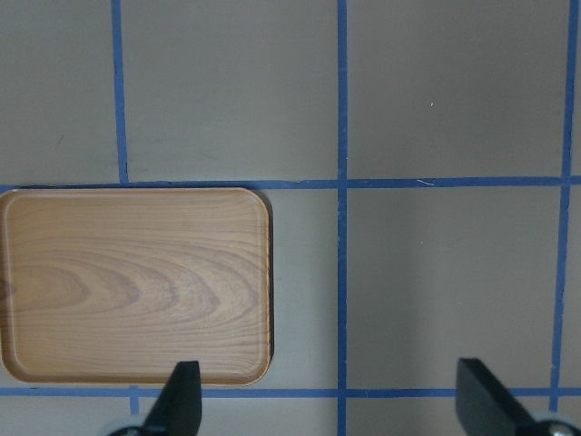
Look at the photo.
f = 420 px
Taken left-right from the claw, the tray at (137,286) is located 192 mm to the left.
The approach depth from the fingertips to the tray at (137,286) is about 315 mm.
